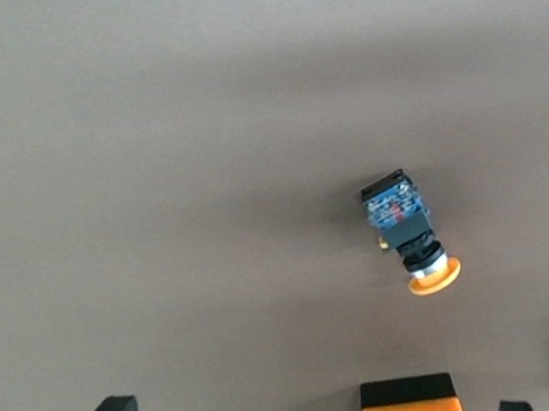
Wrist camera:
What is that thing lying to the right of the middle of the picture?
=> A push-button switch
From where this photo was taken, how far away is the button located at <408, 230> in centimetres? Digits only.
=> 39.5
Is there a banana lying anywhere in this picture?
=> No, there isn't
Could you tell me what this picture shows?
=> A push-button switch with a yellow-orange cap and a blue and black body lies on a plain greyish surface, with black and orange gripper parts along the bottom edge.
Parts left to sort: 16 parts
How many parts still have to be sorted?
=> 16 parts
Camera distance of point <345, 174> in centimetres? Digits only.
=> 41.8
